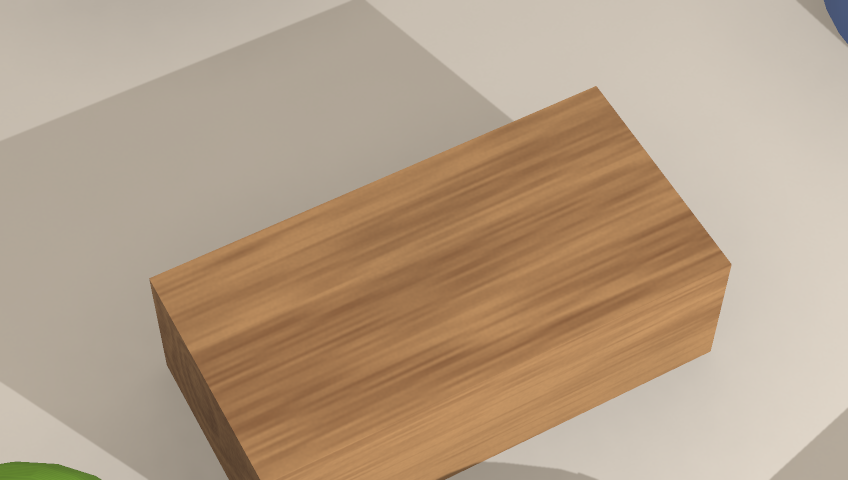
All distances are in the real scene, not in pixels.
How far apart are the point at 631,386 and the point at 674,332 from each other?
0.017 m

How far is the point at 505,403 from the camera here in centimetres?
38.3

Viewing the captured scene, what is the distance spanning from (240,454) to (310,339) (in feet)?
0.086

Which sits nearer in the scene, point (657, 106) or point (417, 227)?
point (417, 227)

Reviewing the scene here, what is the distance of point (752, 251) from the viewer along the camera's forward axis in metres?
0.428

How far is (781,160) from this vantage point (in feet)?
1.452

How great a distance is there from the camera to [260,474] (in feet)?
1.178

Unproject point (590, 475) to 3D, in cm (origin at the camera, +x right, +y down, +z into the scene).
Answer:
(3.4, 4.8, 39.7)

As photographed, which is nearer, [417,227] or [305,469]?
[305,469]

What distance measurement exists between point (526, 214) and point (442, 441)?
0.049 meters

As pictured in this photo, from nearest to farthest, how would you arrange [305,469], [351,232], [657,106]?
1. [305,469]
2. [351,232]
3. [657,106]

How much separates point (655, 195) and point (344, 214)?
0.063 metres

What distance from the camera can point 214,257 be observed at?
0.386 m

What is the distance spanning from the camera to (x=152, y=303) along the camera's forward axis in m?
0.420

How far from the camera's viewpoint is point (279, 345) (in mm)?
375

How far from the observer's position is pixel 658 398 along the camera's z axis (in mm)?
407

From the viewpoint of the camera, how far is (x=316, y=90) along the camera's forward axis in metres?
0.454

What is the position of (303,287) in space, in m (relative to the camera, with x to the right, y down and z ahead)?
(-0.024, 0.009, 0.383)

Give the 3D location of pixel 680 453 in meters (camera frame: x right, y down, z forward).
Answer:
(0.053, 0.044, 0.400)

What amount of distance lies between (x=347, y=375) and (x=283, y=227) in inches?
1.46

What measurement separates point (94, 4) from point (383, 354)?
0.142m

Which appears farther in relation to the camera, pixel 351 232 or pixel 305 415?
pixel 351 232

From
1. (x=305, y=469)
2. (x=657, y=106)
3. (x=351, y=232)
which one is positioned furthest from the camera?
(x=657, y=106)
